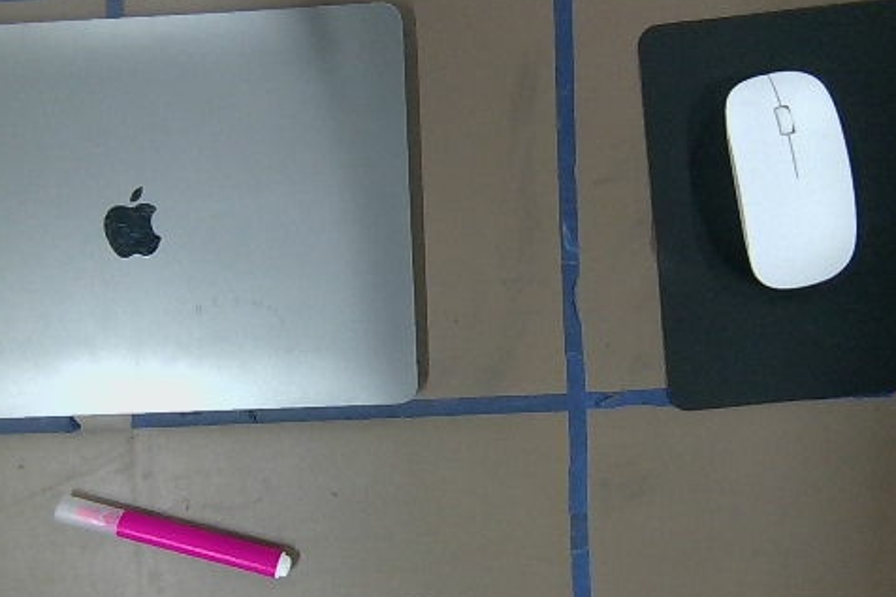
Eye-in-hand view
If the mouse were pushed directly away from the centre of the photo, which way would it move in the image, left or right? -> right
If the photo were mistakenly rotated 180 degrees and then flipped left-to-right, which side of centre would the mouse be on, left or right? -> right
